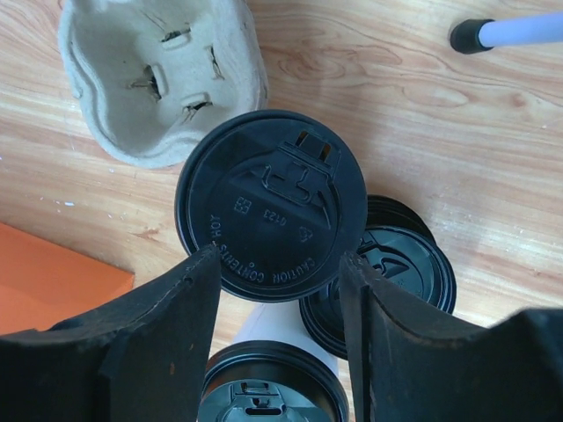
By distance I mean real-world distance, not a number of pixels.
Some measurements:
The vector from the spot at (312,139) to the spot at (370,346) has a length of 103 mm.
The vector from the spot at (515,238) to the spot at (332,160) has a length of 184 mm.
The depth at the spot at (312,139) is 164 mm.
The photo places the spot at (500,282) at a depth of 279 mm.
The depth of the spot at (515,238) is 268 mm.
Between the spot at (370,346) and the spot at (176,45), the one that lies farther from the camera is the spot at (176,45).
